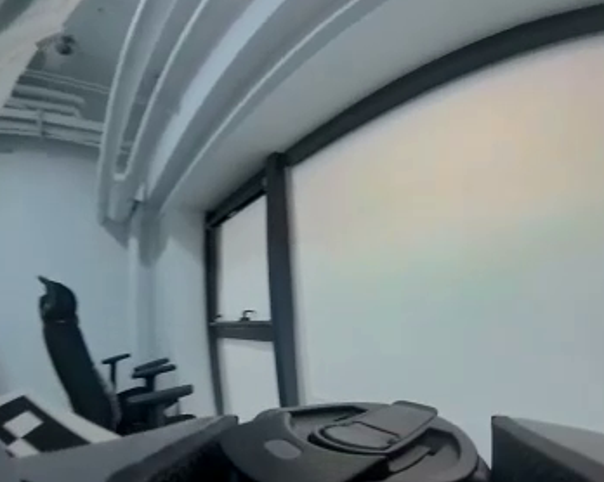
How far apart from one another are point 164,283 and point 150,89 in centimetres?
140.1

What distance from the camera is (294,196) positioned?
1.334 meters

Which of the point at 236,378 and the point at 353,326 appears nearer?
the point at 353,326

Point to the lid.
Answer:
(354, 453)

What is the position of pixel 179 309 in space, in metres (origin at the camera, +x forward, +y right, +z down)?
(1.789, -0.880, 0.454)

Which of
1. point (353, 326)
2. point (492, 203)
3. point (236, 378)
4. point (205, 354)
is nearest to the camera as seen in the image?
point (492, 203)

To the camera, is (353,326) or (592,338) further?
(353,326)

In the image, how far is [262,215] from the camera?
4.802ft

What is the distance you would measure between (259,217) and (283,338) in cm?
68.3

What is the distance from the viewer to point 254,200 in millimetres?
1566

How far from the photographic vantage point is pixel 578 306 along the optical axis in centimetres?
40.3

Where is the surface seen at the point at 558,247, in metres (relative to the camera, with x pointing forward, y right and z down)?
(0.475, 0.636, -0.017)

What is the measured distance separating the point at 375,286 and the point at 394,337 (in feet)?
0.621

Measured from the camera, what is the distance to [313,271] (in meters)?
1.128

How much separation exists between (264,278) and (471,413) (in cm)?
110.5

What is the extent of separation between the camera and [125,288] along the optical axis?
84.60 inches

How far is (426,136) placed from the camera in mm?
839

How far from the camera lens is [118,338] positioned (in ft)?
6.573
